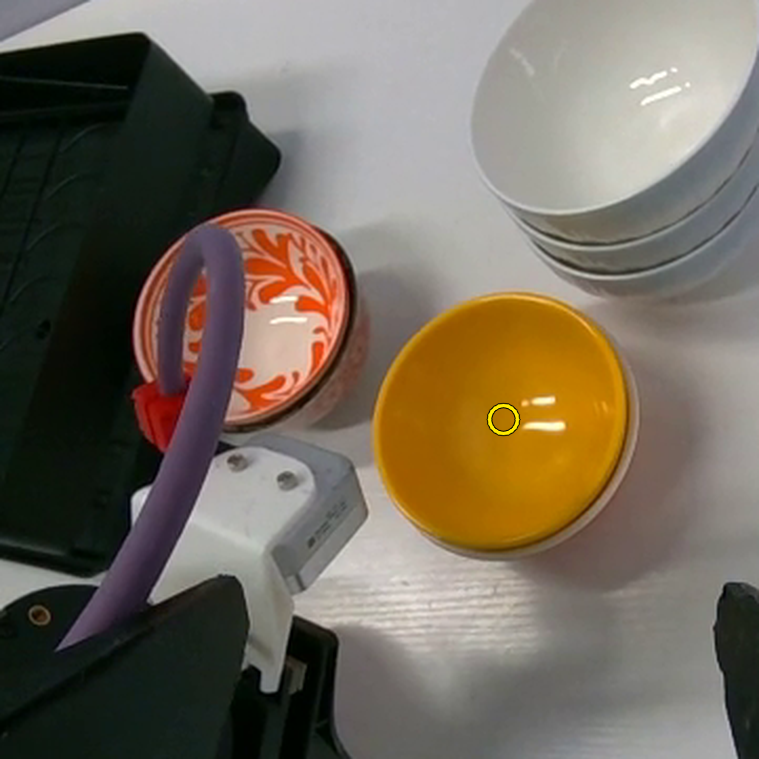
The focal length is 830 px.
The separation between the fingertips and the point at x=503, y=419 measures 9.4 inches.
